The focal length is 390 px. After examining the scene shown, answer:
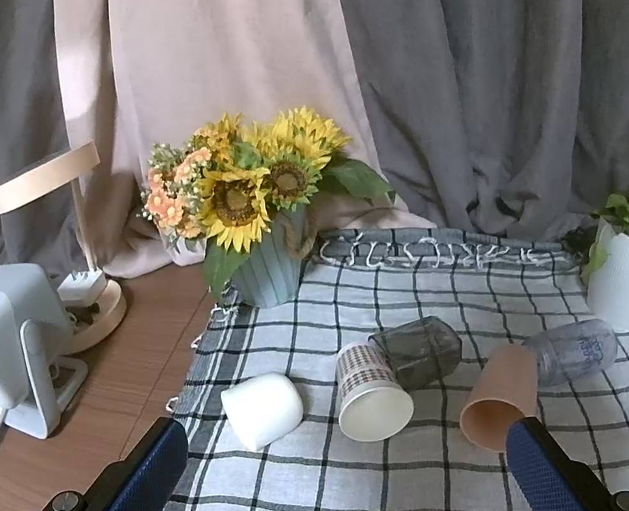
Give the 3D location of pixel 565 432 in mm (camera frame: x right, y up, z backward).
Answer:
(269, -183, -321)

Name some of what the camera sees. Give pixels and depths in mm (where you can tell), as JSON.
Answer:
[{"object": "clear printed cup", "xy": [572, 351]}, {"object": "dark glass", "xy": [417, 351]}, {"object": "white cup", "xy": [262, 408], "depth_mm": 343}, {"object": "patterned paper cup", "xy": [370, 399], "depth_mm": 333}, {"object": "tan cup", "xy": [497, 396], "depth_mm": 302}, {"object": "sunflower vase", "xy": [262, 253]}]

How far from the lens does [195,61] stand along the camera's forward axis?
1.658ft

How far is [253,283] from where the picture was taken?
546 millimetres

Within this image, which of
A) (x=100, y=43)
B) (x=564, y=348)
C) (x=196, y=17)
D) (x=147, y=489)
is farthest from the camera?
(x=100, y=43)

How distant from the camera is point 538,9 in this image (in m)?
0.407

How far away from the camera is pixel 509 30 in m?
0.455

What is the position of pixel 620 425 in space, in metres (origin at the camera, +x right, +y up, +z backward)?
(0.349, -0.182, -0.310)

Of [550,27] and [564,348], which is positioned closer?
[564,348]

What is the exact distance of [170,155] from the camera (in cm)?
42.7

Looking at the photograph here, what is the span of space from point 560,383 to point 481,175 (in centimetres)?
34.7

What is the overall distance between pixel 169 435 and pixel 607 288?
0.584 m

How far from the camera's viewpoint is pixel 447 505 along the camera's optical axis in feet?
0.917

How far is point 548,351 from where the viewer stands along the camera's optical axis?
1.180 feet

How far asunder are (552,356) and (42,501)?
599 mm

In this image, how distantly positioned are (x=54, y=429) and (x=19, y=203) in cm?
29.2

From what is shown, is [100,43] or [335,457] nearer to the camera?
[335,457]

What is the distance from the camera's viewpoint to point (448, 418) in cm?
36.6
